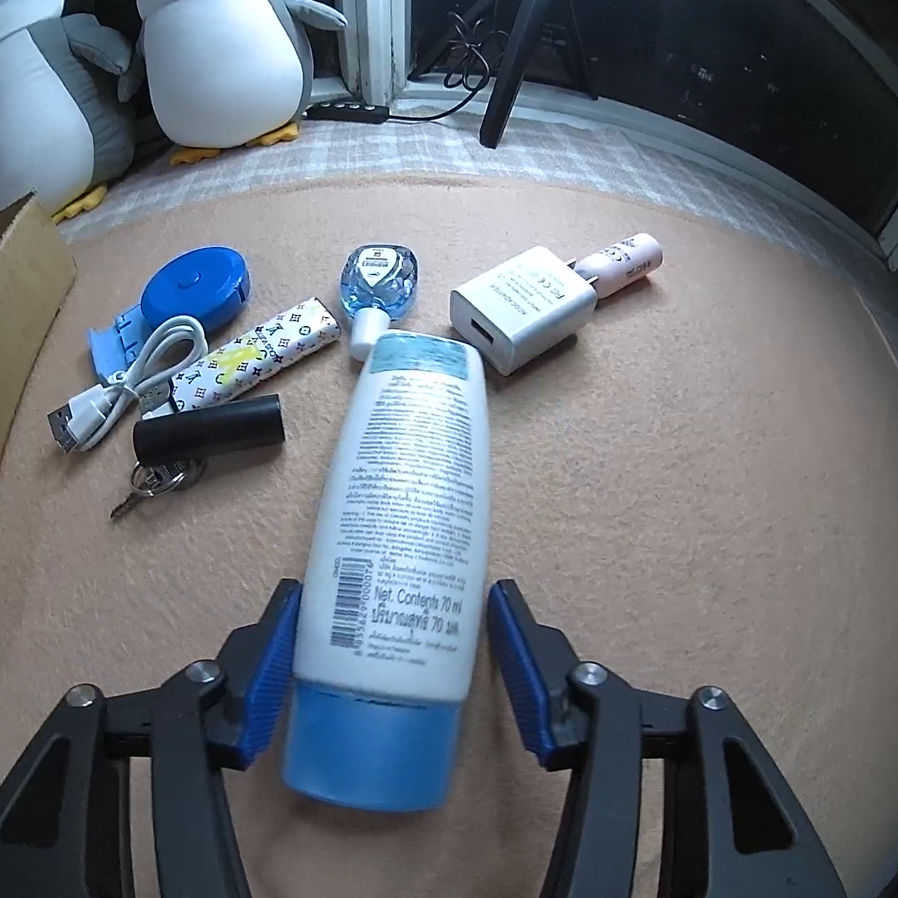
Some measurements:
Let me know the depth of the small sanitizer bottle at <379, 274>. [centimetres] Number only.
Answer:
15.5
would the white lotion bottle at <391, 605> be more than 10 cm across
Return a boolean.
Answer:
false
How far from the camera would you say the white lotion bottle at <391, 605> is? [centimetres] Number only.
Answer:
9.7
What's the straight distance from the small sanitizer bottle at <379, 274> over to the white charger at <535, 299>? [centimetres] Number only.
Answer:
6.0
